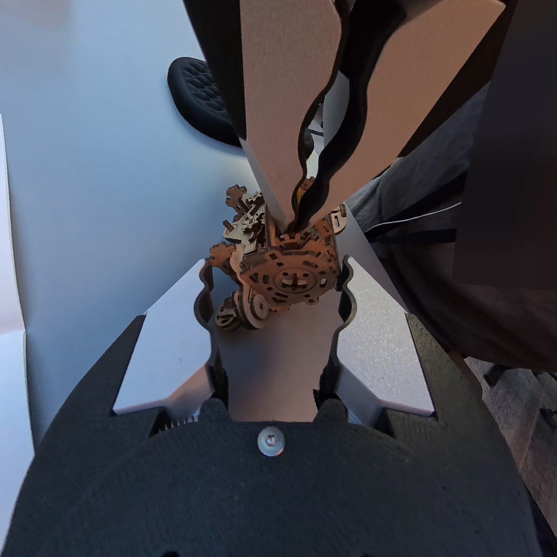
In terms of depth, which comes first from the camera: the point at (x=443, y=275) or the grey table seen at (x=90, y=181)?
the grey table seen at (x=90, y=181)

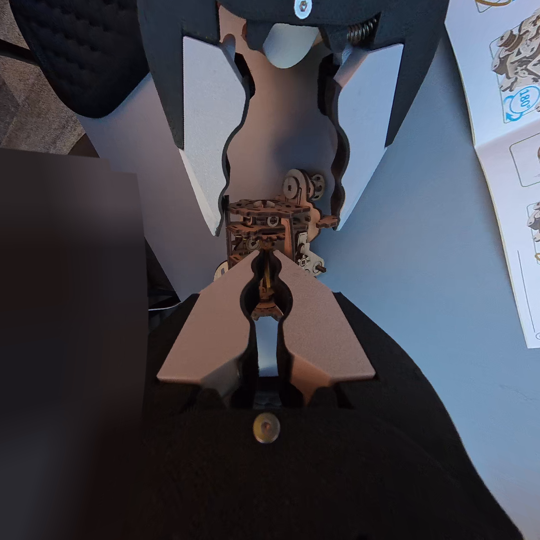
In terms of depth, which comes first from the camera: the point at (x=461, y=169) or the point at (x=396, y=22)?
the point at (x=396, y=22)

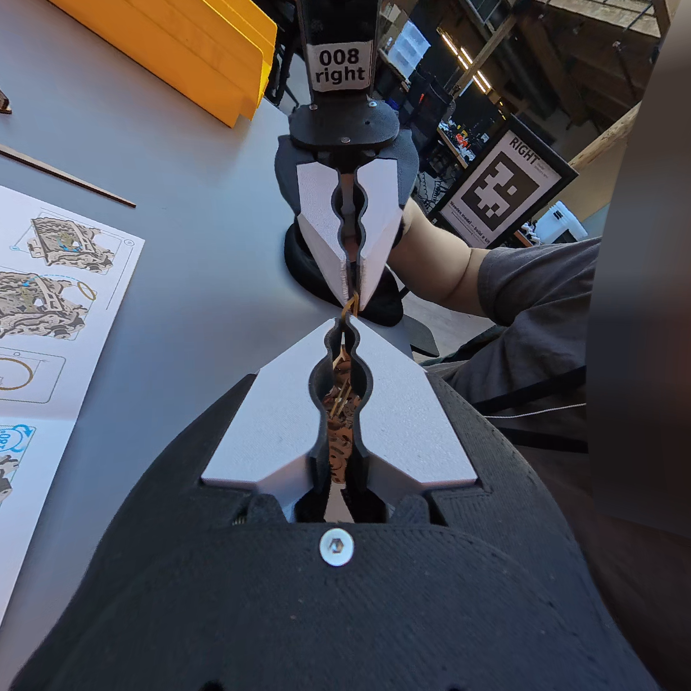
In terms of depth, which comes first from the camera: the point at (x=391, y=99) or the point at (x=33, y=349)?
the point at (x=33, y=349)

